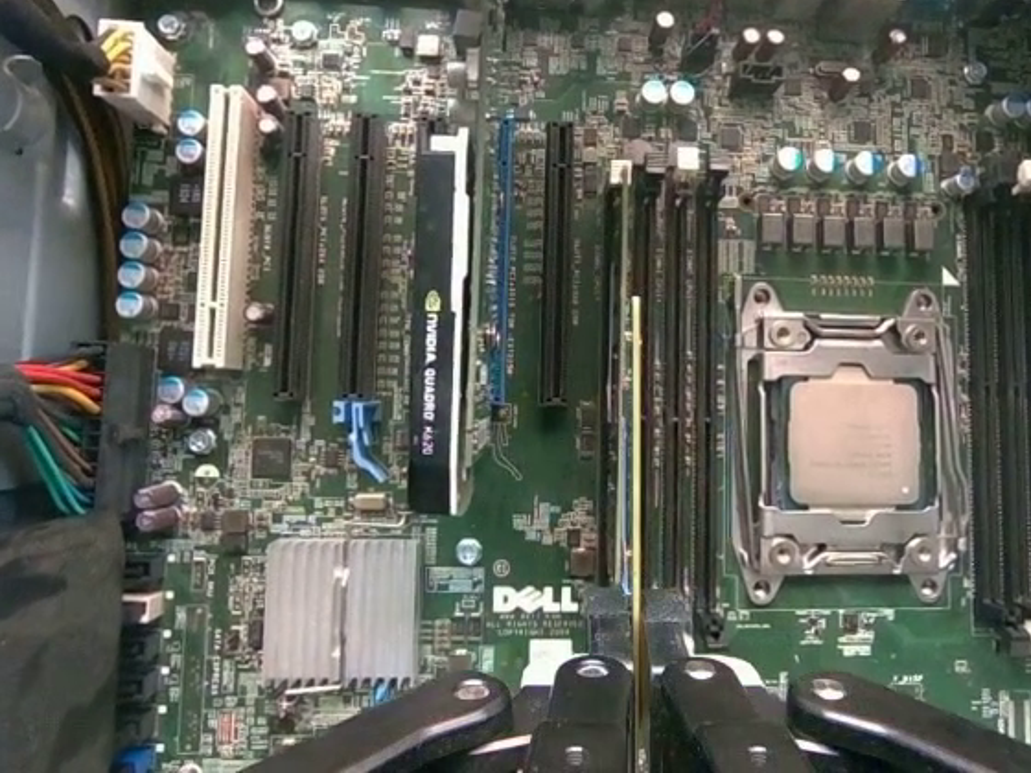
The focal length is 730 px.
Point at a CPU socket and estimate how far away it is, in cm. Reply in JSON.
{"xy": [855, 442], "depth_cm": 23.2}
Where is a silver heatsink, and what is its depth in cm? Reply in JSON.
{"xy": [341, 606], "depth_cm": 21.5}
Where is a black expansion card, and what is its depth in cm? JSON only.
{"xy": [439, 334], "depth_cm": 16.3}
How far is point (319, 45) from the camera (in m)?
0.237
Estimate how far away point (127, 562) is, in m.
0.211
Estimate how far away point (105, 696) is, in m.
0.188
